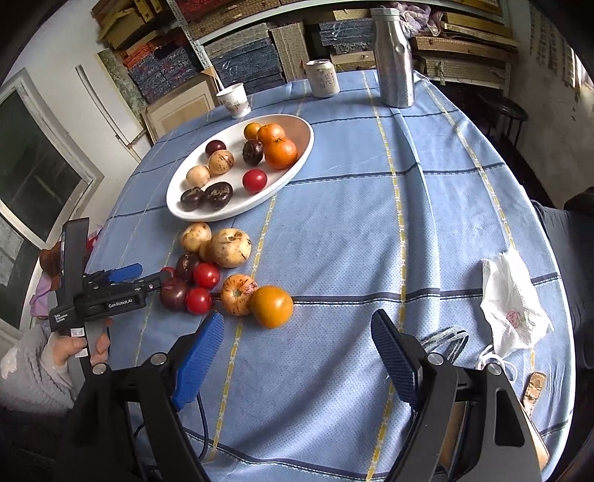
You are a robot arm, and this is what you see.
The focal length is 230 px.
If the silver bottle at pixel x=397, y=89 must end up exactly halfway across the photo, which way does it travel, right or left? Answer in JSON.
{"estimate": "left"}
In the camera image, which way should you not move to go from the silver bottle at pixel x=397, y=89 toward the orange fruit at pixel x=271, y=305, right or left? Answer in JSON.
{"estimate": "right"}
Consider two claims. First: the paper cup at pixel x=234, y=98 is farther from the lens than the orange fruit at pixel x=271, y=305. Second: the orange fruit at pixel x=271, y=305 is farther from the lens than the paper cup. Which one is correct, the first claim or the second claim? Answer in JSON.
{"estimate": "the first claim"}
